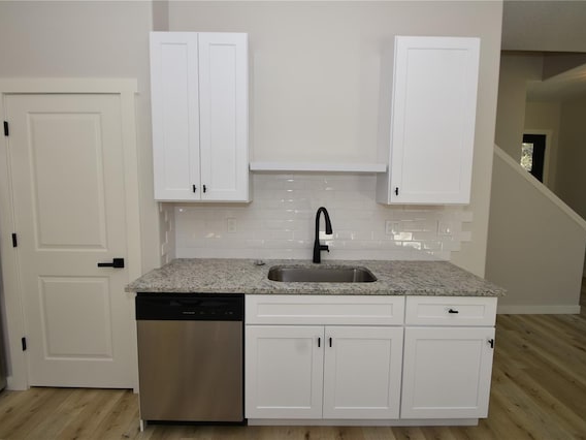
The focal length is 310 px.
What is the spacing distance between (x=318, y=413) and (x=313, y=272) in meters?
0.89

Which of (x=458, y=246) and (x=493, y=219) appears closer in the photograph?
(x=458, y=246)

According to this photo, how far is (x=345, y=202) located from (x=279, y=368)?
1.24m

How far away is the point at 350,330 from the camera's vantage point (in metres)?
1.78

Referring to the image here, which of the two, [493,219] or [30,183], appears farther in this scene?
[493,219]

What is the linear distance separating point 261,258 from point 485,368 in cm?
158

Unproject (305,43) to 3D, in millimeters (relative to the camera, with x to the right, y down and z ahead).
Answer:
(93, -1266, 2252)

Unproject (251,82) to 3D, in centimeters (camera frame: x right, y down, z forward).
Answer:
(-30, -99, 226)

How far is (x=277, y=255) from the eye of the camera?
2411 mm

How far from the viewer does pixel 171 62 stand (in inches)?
74.8

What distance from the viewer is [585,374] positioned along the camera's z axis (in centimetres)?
245

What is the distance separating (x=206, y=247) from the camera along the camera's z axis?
240cm

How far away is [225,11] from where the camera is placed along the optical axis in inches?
87.6

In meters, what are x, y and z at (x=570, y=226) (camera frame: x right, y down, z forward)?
(3.13, 0.08, 3.53)

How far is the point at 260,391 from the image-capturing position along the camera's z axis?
182cm

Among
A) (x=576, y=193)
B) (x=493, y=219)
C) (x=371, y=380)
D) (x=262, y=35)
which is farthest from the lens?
(x=576, y=193)

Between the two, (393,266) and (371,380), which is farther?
(393,266)

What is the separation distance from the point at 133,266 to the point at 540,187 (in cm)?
412

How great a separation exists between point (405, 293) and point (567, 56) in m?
4.41

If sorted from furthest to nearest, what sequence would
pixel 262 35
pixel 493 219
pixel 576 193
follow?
pixel 576 193
pixel 493 219
pixel 262 35

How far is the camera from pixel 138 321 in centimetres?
176

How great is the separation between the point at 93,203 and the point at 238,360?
1415 mm

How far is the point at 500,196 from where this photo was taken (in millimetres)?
3480
